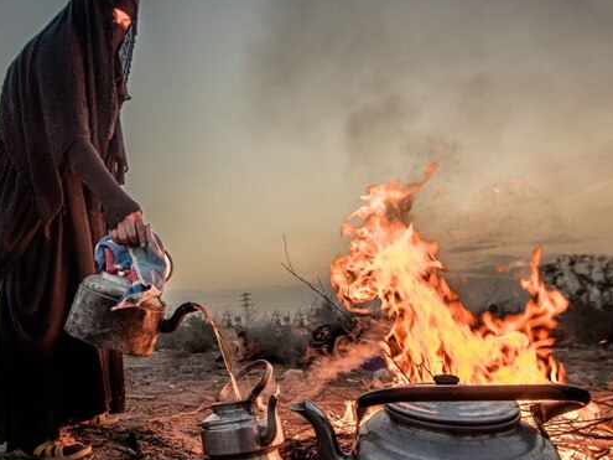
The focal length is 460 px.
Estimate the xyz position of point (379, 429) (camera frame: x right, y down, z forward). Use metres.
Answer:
(0.25, 0.68, 1.54)

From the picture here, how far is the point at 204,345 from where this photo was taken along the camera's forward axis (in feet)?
33.0

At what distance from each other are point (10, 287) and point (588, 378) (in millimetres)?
5914

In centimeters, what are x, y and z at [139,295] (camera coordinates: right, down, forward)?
(-88, 35, 249)

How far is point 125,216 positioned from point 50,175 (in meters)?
0.74

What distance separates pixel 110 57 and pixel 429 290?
2970 mm

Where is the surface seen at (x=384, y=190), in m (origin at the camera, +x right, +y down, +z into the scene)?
(0.74, -0.36, 4.31)

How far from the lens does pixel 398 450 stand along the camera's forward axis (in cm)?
142

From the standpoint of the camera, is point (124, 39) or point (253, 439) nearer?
point (253, 439)

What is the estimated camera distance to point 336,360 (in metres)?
6.57

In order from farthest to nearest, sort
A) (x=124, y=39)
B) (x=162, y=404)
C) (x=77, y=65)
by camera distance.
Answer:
(x=162, y=404) → (x=124, y=39) → (x=77, y=65)

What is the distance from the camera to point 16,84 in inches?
129

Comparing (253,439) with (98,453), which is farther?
(98,453)

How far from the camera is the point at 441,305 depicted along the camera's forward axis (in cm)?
341

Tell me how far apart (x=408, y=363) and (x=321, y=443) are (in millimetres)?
2197

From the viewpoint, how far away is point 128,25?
11.9 feet

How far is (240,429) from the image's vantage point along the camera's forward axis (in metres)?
2.51

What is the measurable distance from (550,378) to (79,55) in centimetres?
407

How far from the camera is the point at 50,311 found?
10.3ft

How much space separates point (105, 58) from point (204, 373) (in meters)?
5.37

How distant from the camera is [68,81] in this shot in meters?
3.10

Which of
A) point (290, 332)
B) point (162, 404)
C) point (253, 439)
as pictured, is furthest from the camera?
point (290, 332)
